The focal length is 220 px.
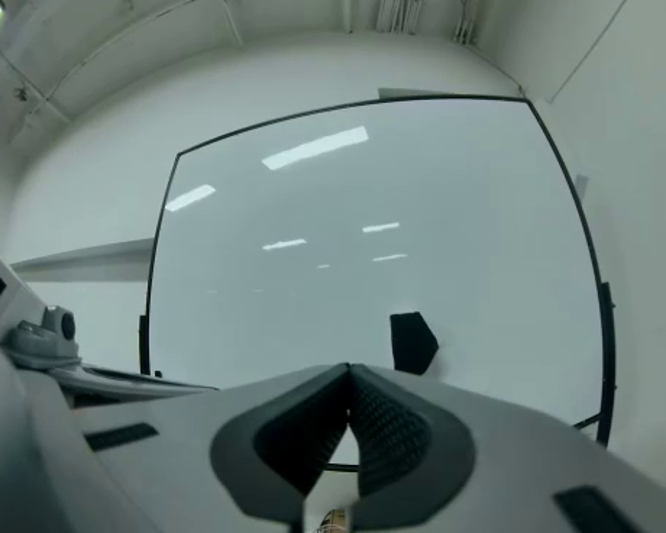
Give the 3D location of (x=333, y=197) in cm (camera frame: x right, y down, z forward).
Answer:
(0.0, -15.3, 47.2)

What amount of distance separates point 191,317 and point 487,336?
0.657 meters

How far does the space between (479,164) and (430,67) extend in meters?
1.166

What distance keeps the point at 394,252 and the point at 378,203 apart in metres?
0.114

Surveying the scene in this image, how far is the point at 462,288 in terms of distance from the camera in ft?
1.216

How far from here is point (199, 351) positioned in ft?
1.558

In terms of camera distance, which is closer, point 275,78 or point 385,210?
point 385,210

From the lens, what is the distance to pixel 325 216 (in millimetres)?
467

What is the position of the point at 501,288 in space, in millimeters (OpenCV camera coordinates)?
(324, 47, 351)

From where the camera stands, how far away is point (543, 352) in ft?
1.000

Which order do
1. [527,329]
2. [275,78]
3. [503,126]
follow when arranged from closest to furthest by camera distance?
[527,329] < [503,126] < [275,78]

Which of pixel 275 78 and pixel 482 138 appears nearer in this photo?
pixel 482 138

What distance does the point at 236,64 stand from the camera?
1.067 meters

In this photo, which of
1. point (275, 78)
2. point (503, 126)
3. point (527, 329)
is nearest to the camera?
point (527, 329)

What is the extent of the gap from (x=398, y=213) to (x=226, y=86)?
53.97 inches

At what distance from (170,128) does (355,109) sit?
114.9cm

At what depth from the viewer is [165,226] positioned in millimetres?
591

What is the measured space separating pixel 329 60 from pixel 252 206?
1.214 metres

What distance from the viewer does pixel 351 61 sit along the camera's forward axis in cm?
99.7

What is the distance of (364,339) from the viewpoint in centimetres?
39.6

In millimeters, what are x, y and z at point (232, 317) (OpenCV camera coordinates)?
(-227, 116, 469)

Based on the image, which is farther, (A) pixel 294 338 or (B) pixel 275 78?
(B) pixel 275 78

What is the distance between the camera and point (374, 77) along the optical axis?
949 mm
